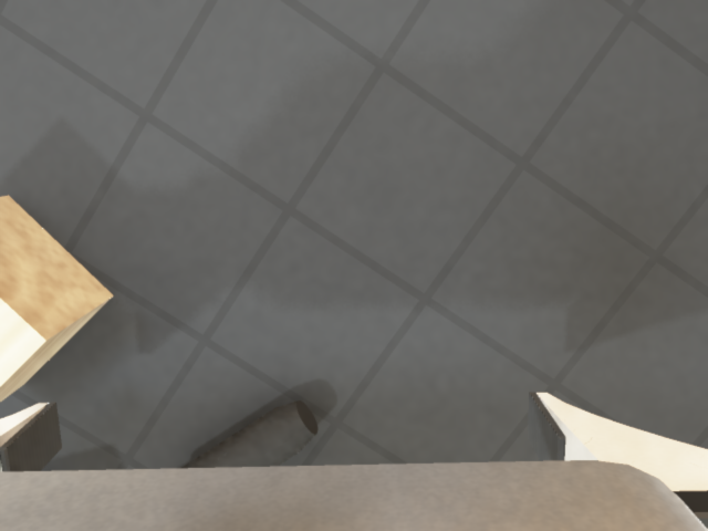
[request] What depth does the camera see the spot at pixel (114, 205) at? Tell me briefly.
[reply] Approximately 152 mm.
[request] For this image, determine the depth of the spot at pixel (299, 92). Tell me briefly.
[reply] 146 mm, roughly.
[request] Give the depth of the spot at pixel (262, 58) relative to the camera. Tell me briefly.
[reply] Close to 144 mm.
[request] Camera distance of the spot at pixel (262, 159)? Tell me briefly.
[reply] I'd say 149 mm.
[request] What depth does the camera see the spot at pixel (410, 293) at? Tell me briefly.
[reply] 155 mm.
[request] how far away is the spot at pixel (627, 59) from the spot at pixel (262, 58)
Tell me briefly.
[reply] About 81 mm apart.
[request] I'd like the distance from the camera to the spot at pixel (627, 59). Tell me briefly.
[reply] The camera is 143 mm from the spot at pixel (627, 59).
